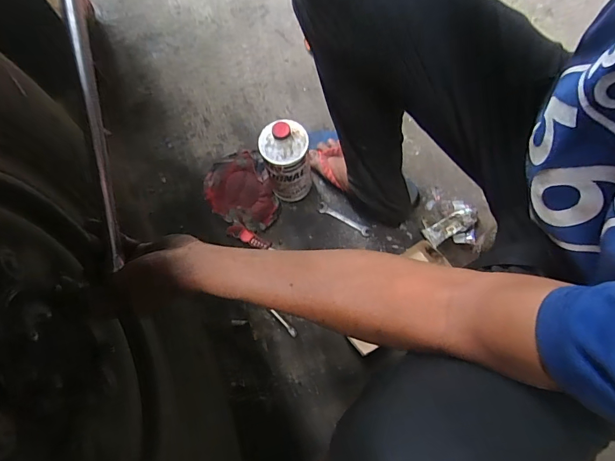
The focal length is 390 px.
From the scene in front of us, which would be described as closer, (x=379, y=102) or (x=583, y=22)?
(x=379, y=102)

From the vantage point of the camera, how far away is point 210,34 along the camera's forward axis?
38.74 inches

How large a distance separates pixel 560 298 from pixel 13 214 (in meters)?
0.487

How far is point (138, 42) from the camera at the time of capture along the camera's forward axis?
0.979 m

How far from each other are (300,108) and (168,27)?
1.391 ft

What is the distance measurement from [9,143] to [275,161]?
0.368 metres

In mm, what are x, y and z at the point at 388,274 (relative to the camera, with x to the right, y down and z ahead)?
(72, 39, 353)

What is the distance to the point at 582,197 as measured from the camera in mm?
306

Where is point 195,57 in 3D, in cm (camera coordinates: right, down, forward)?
(-27.4, -42.2, 96.4)

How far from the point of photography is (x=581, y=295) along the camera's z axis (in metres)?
0.244

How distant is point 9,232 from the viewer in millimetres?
396

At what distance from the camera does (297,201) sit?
82.6 cm

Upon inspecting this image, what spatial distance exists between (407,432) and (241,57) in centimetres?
91.7

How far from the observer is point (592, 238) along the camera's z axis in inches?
12.50

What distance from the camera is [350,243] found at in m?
0.800

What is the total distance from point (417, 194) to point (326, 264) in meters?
0.512

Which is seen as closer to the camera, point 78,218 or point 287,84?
point 78,218

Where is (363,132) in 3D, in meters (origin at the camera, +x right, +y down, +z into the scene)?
(0.086, -0.150, 0.602)

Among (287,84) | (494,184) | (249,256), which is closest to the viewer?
(249,256)

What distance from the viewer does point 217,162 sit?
0.864 m

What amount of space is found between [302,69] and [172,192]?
0.415 m

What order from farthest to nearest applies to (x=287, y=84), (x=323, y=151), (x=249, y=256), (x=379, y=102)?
(x=287, y=84)
(x=323, y=151)
(x=379, y=102)
(x=249, y=256)

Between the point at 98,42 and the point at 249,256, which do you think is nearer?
the point at 249,256
